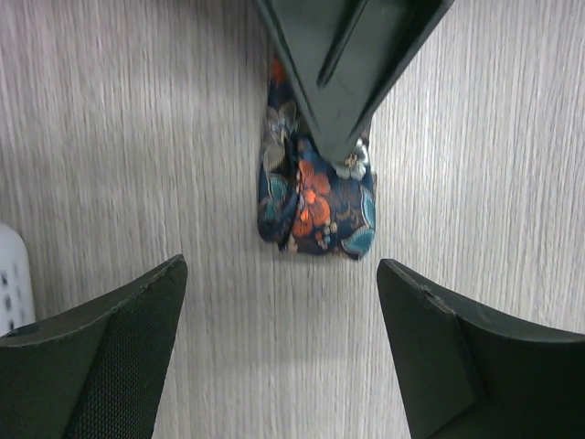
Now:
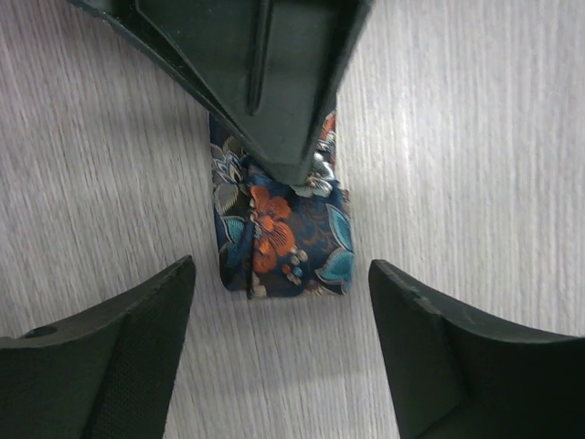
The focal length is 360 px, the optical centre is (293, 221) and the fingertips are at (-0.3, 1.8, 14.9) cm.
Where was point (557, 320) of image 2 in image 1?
[534, 308]
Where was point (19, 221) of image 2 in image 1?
[76, 137]
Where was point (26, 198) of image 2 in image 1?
[87, 117]
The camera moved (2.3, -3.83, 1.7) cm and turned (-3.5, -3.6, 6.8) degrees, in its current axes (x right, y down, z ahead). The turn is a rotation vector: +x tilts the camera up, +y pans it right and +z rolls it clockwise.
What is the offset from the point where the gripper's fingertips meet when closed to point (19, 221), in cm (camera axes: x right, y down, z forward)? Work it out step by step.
Same point in image 1: (76, 137)
Lens distortion: small
Without the rotation = (76, 137) rotated by (3.5, 3.6, -6.8) degrees = (94, 142)
Shift in y = 142 - 221 = -79 px
Pixels from centre = 142 - 221 = -79 px
Depth = (focal length × move down - pixels from centre × move ahead) / shift = (360 × (-3.83) - (-79) × 1.7) / (-79) = (-1378.8 - (-134.3)) / (-79) = -1244.5 / (-79) = 15.8 cm
Right of the camera ≈ -12.2 cm
Down from the camera ≈ 0.0 cm
Offset = (right, down, depth) - fingertips = (-12.2, 0.0, 15.8) - (-0.3, 1.8, 14.9) = (-11.9, -1.8, 0.9) cm
Between the fingers? no
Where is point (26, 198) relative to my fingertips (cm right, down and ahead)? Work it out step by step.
Same point in image 1: (87, 117)
Lens distortion: small
Without the rotation = (87, 117) rotated by (3.5, 3.6, -6.8) degrees = (101, 120)
Shift in y = 120 - 198 = -78 px
Pixels from centre = 120 - 221 = -101 px
Depth = (focal length × move down - pixels from centre × move ahead) / shift = (360 × (-3.83) - (-101) × 1.7) / (-78) = (-1378.8 - (-171.7)) / (-78) = -1207.1 / (-78) = 15.5 cm
Right of the camera = (x - centre x) × depth / focal length = (26 - 293) × 15.5 / 360 = -11.5 cm
Down from the camera = (y - centre y) × depth / focal length = (198 - 221) × 15.5 / 360 = -1.0 cm
Offset = (right, down, depth) - fingertips = (-11.5, -1.0, 15.5) - (-0.3, 1.8, 14.9) = (-11.2, -2.8, 0.6) cm
Between the fingers? no
